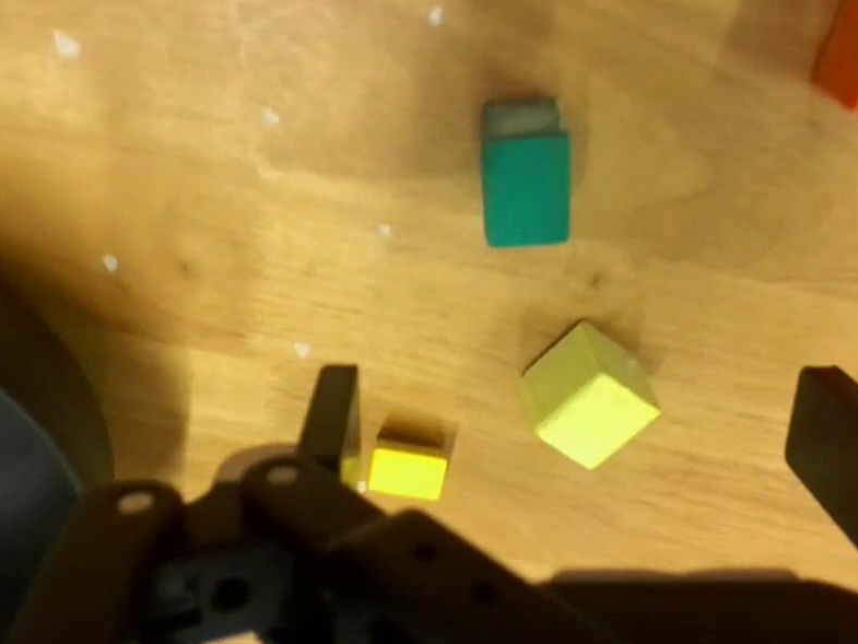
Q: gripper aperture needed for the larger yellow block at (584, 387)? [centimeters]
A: 4.5 cm.
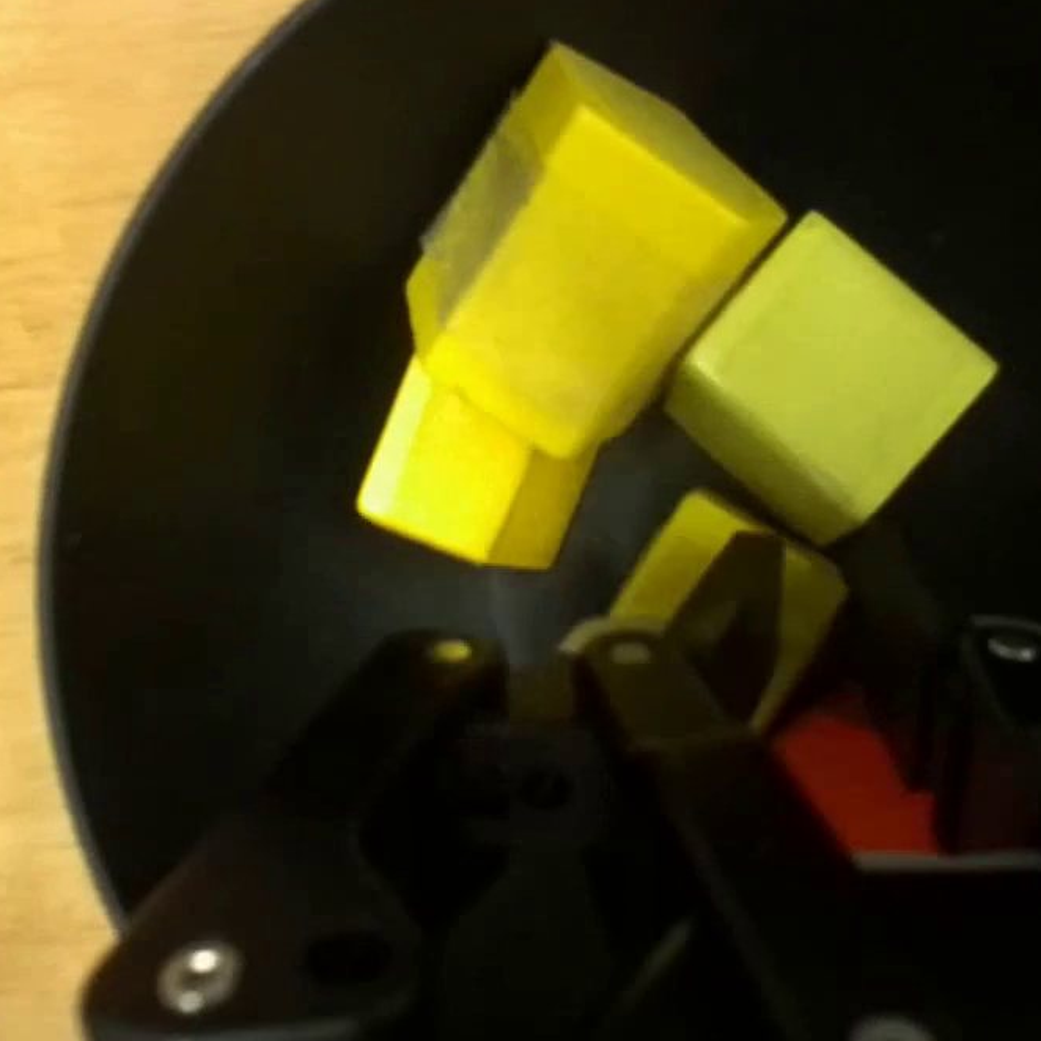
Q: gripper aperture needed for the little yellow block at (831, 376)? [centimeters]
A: 3.3 cm.
